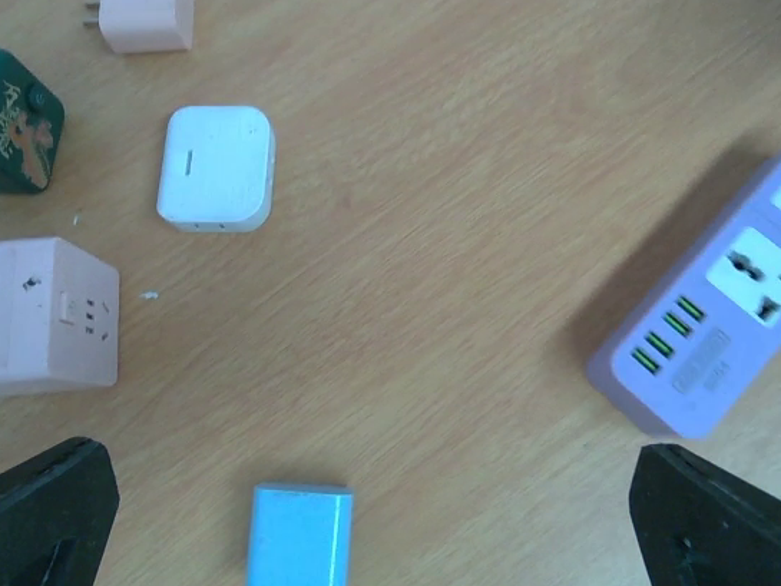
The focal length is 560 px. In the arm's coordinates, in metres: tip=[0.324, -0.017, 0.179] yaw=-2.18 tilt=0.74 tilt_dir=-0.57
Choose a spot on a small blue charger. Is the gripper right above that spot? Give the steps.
Small blue charger: pixel (300, 543)
Going straight down, the gripper lands at: (387, 452)
Gap right in the picture ≈ -0.034 m
Gap up in the picture ≈ -0.035 m
Picture right, in the arm's axes = (cos(yaw), sin(yaw)) = (cos(-2.18), sin(-2.18)) = (-0.572, -0.820)
Picture up, in the arm's axes = (-sin(yaw), cos(yaw)) = (0.820, -0.572)
Move = gap right × picture right + gap up × picture up = -0.034 × (-0.572, -0.820) + (-0.035) × (0.820, -0.572) = (-0.009, 0.048) m
Target = tip + move = (0.324, -0.017) + (-0.009, 0.048) = (0.315, 0.031) m
Distance to move = √((-0.009)² + 0.048²) = 0.049 m
Lined up (within 0.02 m)? 0.049 ≥ 0.02, so no
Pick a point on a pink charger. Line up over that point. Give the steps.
Pink charger: pixel (142, 9)
Going straight down, the gripper lands at: (387, 452)
Gap right in the picture ≈ -0.129 m
Gap up in the picture ≈ 0.223 m
Picture right, in the arm's axes = (cos(yaw), sin(yaw)) = (cos(-2.18), sin(-2.18)) = (-0.572, -0.820)
Picture up, in the arm's axes = (-sin(yaw), cos(yaw)) = (0.820, -0.572)
Move = gap right × picture right + gap up × picture up = -0.129 × (-0.572, -0.820) + 0.223 × (0.820, -0.572) = (0.257, -0.022) m
Target = tip + move = (0.324, -0.017) + (0.257, -0.022) = (0.581, -0.039) m
Distance to move = √(0.257² + (-0.022)²) = 0.258 m
Lined up before moving (within 0.02 m)? 0.258 ≥ 0.02, so no
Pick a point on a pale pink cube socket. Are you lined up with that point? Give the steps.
Pale pink cube socket: pixel (15, 313)
Going straight down, the gripper lands at: (387, 452)
Gap right in the picture ≈ -0.147 m
Gap up in the picture ≈ 0.052 m
Picture right, in the arm's axes = (cos(yaw), sin(yaw)) = (cos(-2.18), sin(-2.18)) = (-0.572, -0.820)
Picture up, in the arm's axes = (-sin(yaw), cos(yaw)) = (0.820, -0.572)
Move = gap right × picture right + gap up × picture up = -0.147 × (-0.572, -0.820) + 0.052 × (0.820, -0.572) = (0.127, 0.091) m
Target = tip + move = (0.324, -0.017) + (0.127, 0.091) = (0.451, 0.074) m
Distance to move = √(0.127² + 0.091²) = 0.156 m
Lined up (within 0.02 m)? 0.156 ≥ 0.02, so no
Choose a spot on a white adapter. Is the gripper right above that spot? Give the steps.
White adapter: pixel (214, 168)
Going straight down, the gripper lands at: (387, 452)
Gap right in the picture ≈ -0.086 m
Gap up in the picture ≈ 0.136 m
Picture right, in the arm's axes = (cos(yaw), sin(yaw)) = (cos(-2.18), sin(-2.18)) = (-0.572, -0.820)
Picture up, in the arm's axes = (-sin(yaw), cos(yaw)) = (0.820, -0.572)
Move = gap right × picture right + gap up × picture up = -0.086 × (-0.572, -0.820) + 0.136 × (0.820, -0.572) = (0.161, -0.007) m
Target = tip + move = (0.324, -0.017) + (0.161, -0.007) = (0.485, -0.024) m
Distance to move = √(0.161² + (-0.007)²) = 0.161 m
Lined up (within 0.02 m)? 0.161 ≥ 0.02, so no
